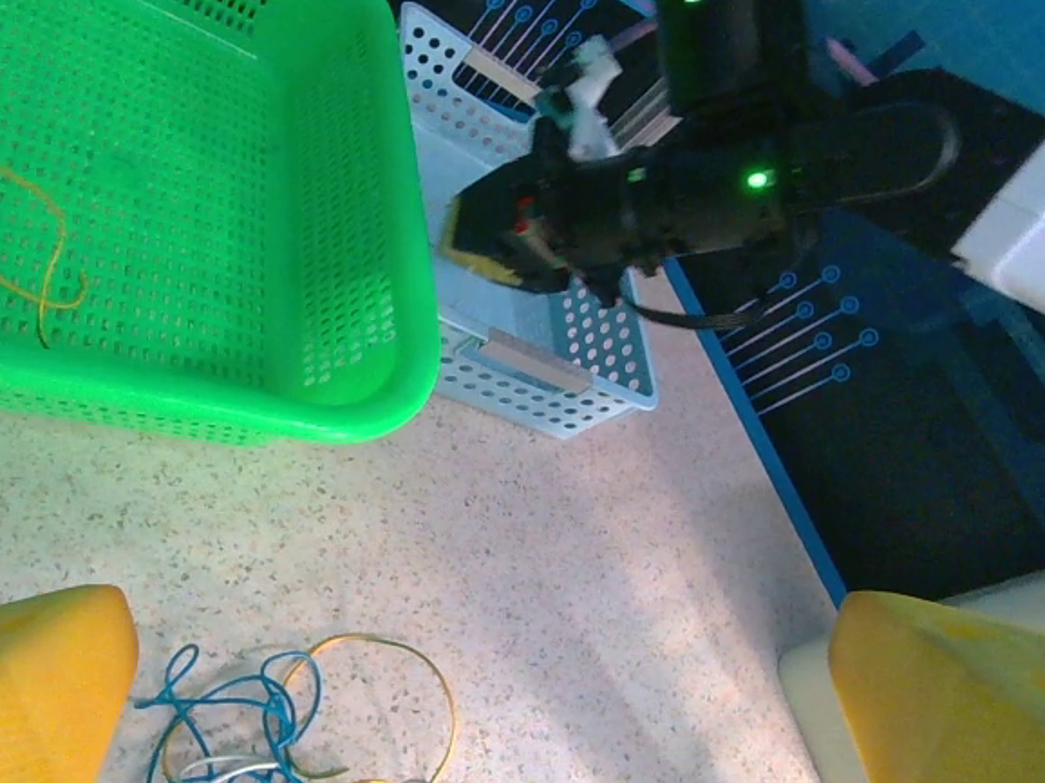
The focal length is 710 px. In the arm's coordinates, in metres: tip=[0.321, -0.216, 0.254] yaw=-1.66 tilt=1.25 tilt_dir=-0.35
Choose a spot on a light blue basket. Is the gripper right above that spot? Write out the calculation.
Light blue basket: at (552, 362)
Where the gripper would land: below the image
Offset right in the image ~ 0.168 m
Offset up in the image ~ 0.231 m
Image right, in the arm's axes = (cos(yaw), sin(yaw)) = (cos(-1.66), sin(-1.66)) = (-0.089, -0.996)
Image up, in the arm's axes = (-sin(yaw), cos(yaw)) = (0.996, -0.089)
Move = offset right * image right + offset up * image up = 0.168 * (-0.089, -0.996) + 0.231 * (0.996, -0.089) = (0.215, -0.188) m
Target = tip + move = (0.321, -0.216) + (0.215, -0.188) = (0.536, -0.404) m
Length of the move = sqrt(0.215**2 + (-0.188)**2) = 0.286 m
Lined up (within 0.02 m)? 0.286 >= 0.02, so no
